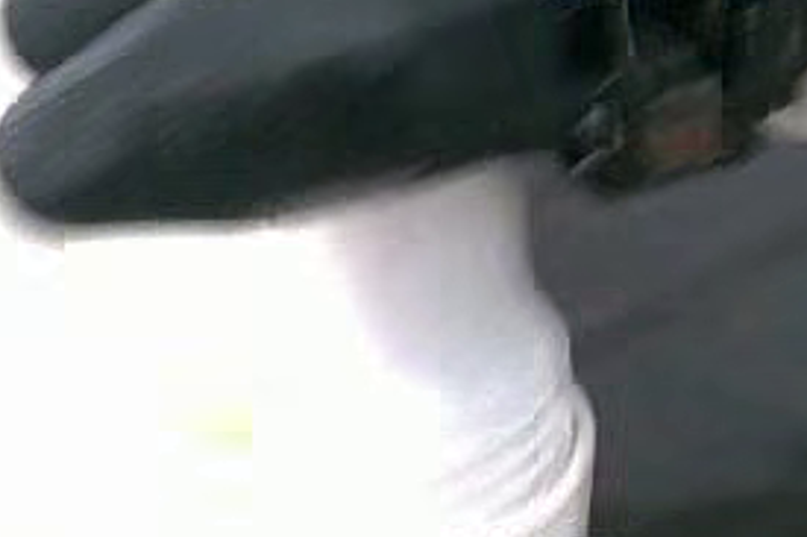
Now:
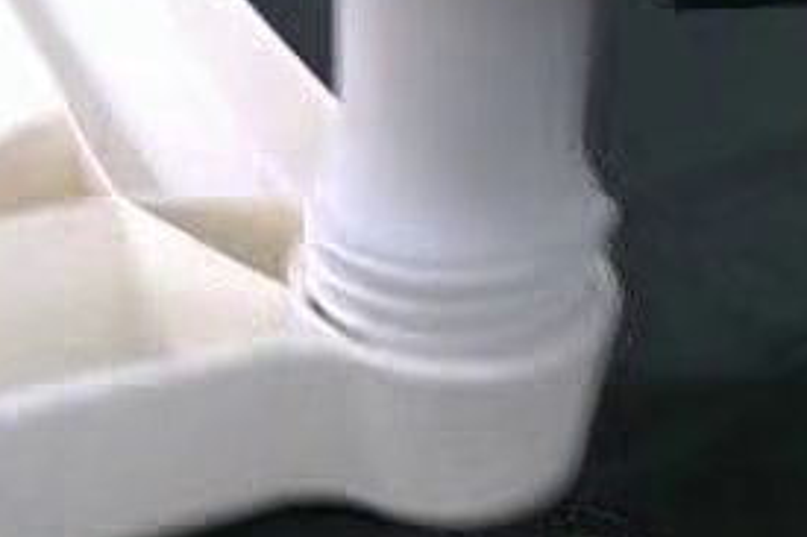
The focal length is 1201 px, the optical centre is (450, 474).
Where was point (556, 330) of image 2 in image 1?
moved
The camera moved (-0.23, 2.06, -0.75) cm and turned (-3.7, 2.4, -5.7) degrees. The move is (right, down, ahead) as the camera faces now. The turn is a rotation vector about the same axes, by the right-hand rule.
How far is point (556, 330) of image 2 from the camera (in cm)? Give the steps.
Match in image 1: it moved, so can't triangulate
Estimated depth ≈ 18.5 cm
